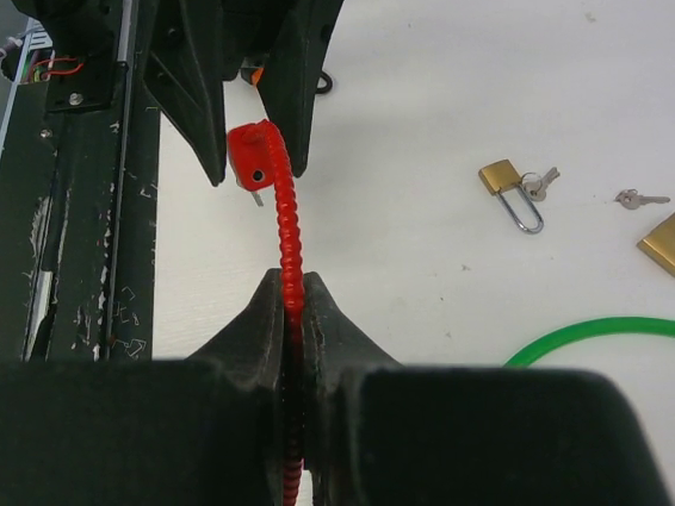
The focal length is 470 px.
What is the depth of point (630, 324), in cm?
35.7
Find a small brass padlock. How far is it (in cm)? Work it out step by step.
Pixel: (501, 177)
Edge pixels: (490, 165), (540, 230)
Apparent size = sqrt((540 - 490)**2 + (230 - 165)**2) = 82 px
True size ~ 7.2 cm
Distance from the camera = focal length * true size / apparent size = 470 * 7.2 / 82 = 41.3 cm
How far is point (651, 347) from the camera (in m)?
0.355
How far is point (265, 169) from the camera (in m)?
0.237
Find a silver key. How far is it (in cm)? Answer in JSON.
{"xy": [629, 197], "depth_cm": 41.5}
